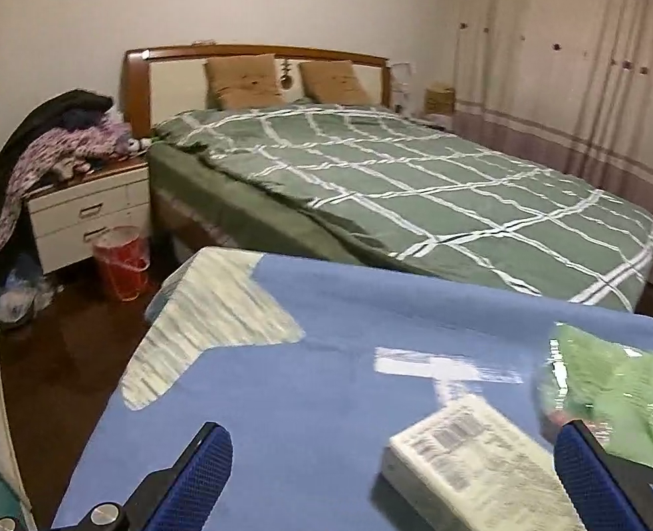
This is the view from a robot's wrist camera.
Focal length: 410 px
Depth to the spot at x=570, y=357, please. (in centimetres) About 28.2 cm
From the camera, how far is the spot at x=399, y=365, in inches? About 11.8 in
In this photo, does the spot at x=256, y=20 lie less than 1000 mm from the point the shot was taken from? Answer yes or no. No
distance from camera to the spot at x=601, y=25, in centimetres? About 208.4 cm
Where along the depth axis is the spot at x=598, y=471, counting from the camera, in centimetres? About 6.8 cm
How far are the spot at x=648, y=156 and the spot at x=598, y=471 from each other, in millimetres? About 3041 mm
